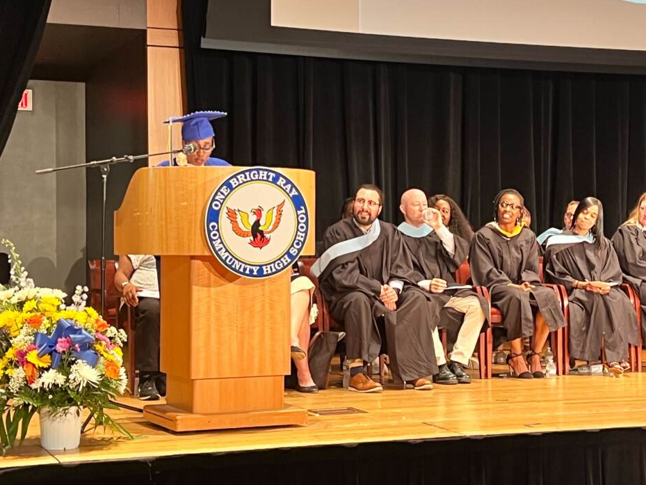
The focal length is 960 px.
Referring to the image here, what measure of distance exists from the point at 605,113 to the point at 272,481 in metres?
6.34

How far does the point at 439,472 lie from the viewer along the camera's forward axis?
11.3ft

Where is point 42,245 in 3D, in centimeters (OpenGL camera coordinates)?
(-280, -3, -957)

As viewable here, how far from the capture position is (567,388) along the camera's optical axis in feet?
17.7

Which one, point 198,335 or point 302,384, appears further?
point 302,384

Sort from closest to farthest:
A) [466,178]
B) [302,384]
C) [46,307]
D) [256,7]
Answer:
1. [46,307]
2. [302,384]
3. [256,7]
4. [466,178]

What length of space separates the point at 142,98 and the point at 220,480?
4717 mm

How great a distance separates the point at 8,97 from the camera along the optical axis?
635 cm

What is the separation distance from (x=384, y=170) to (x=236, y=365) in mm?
4387

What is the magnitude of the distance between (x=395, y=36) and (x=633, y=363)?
2883 mm

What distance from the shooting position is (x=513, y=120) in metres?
8.43

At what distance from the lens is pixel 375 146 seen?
794 cm

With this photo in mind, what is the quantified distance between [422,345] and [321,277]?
747 mm

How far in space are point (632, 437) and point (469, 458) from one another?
0.67 meters

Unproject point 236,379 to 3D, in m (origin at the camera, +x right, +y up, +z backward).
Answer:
(-0.34, -0.54, -3.79)

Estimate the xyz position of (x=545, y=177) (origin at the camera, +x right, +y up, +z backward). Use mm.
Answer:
(1984, 577, -8513)

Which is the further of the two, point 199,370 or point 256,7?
point 256,7

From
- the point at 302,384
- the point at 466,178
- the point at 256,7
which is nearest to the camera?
the point at 302,384

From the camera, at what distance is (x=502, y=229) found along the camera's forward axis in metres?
6.41

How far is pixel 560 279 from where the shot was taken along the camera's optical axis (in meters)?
6.51

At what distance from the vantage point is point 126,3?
729cm

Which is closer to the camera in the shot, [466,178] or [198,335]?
[198,335]

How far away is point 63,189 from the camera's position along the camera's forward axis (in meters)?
9.63
